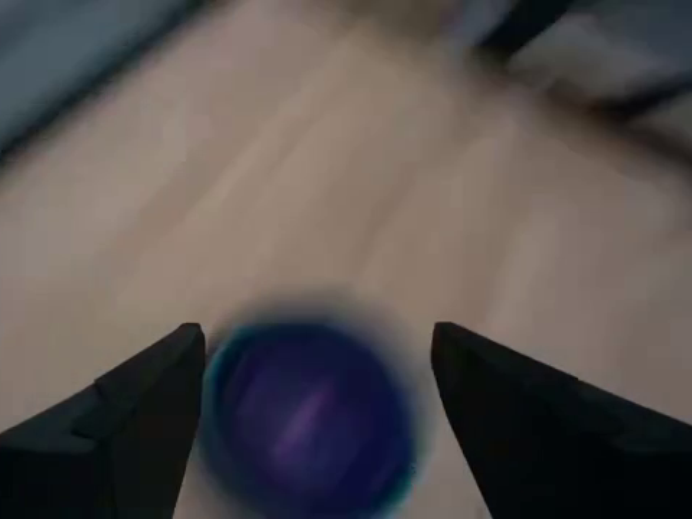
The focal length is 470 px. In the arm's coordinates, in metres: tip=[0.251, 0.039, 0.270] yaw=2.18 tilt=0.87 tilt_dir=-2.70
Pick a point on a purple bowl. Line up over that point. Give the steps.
Purple bowl: at (307, 411)
Spot straight below the gripper: (224, 467)
Offset right in the image ≈ 0.050 m
Offset up in the image ≈ 0.030 m
Image right, in the arm's axes = (cos(yaw), sin(yaw)) = (cos(2.18), sin(2.18)) = (-0.572, 0.820)
Image up, in the arm's axes = (-sin(yaw), cos(yaw)) = (-0.820, -0.572)
Move = offset right * image right + offset up * image up = 0.050 * (-0.572, 0.820) + 0.030 * (-0.820, -0.572) = (-0.053, 0.024) m
Goal = tip + move = (0.251, 0.039) + (-0.053, 0.024) = (0.198, 0.063) m
Length of the move = sqrt((-0.053)^2 + 0.024^2) = 0.058 m
Lined up before moving (within 0.02 m)? 0.058 >= 0.02, so no
